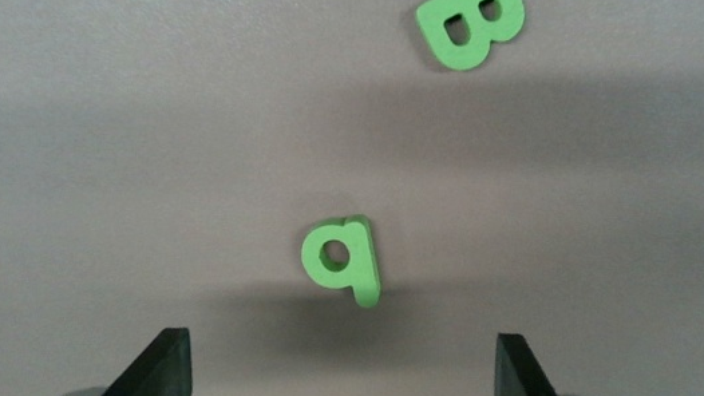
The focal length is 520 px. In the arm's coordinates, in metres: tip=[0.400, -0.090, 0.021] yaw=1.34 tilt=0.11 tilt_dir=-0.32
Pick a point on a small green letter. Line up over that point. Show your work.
Small green letter: pixel (341, 260)
Where the gripper would land: (349, 315)
Error right in the picture ≈ -0.002 m
Error up in the picture ≈ 0.021 m
Picture right, in the arm's axes = (cos(yaw), sin(yaw)) = (cos(1.34), sin(1.34)) = (0.229, 0.973)
Picture up, in the arm's axes = (-sin(yaw), cos(yaw)) = (-0.973, 0.229)
Move = error right × picture right + error up × picture up = -0.002 × (0.229, 0.973) + 0.021 × (-0.973, 0.229) = (-0.021, 0.003) m
Target = tip + move = (0.400, -0.090) + (-0.021, 0.003) = (0.379, -0.087) m
Length of the move = √((-0.021)² + 0.003²) = 0.021 m
Lined up already (within 0.02 m)? 0.021 ≥ 0.02, so no
